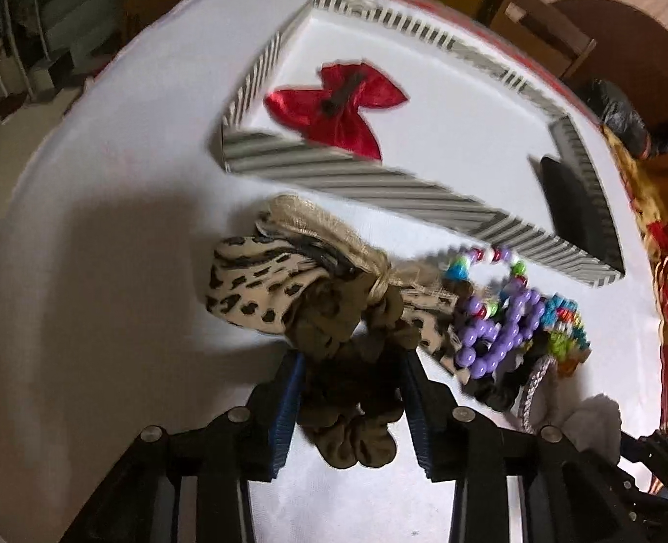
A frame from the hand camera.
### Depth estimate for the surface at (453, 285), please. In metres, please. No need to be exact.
0.14 metres

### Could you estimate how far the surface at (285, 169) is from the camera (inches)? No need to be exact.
6 inches

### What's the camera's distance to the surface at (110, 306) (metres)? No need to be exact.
0.11 metres

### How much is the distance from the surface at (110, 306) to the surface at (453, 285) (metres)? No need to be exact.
0.17 metres

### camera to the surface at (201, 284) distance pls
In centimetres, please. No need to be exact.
13 centimetres

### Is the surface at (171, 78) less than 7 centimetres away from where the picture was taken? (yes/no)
No

